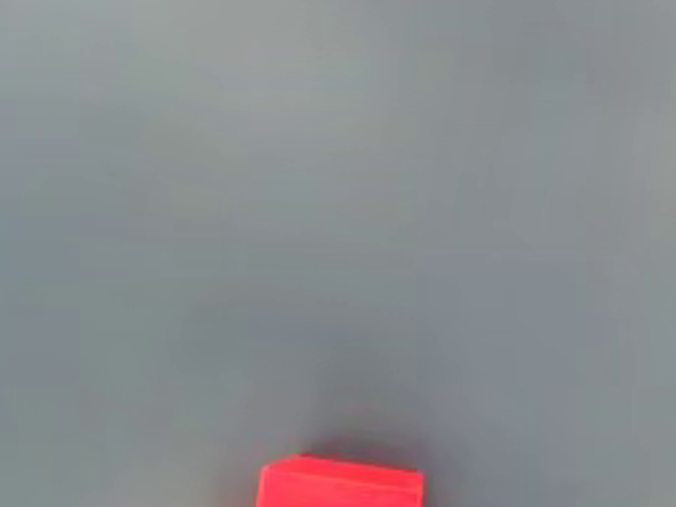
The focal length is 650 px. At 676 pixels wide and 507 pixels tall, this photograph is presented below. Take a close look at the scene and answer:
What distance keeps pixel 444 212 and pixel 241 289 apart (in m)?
0.052

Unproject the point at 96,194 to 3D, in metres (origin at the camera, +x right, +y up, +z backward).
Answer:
(-0.057, 0.013, -0.165)

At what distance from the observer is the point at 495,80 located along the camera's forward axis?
6.43 inches

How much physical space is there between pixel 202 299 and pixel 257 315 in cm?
1.4

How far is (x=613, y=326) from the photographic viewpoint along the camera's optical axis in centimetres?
15.0

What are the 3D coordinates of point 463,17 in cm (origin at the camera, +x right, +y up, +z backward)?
(3.1, 5.7, -16.7)

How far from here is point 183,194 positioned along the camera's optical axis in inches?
6.44

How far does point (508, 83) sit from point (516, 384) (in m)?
0.074

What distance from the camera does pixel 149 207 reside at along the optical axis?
164 millimetres

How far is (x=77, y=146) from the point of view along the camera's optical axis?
167 millimetres

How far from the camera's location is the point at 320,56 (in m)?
0.168

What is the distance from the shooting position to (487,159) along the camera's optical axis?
0.160 metres

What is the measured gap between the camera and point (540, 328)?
15.2cm

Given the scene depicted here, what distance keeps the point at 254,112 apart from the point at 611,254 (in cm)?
9.3

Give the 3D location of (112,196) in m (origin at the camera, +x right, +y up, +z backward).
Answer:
(-0.053, 0.012, -0.165)

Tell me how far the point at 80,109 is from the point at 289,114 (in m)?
0.050

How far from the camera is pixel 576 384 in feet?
0.487

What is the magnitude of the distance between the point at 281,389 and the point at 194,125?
6.7 centimetres
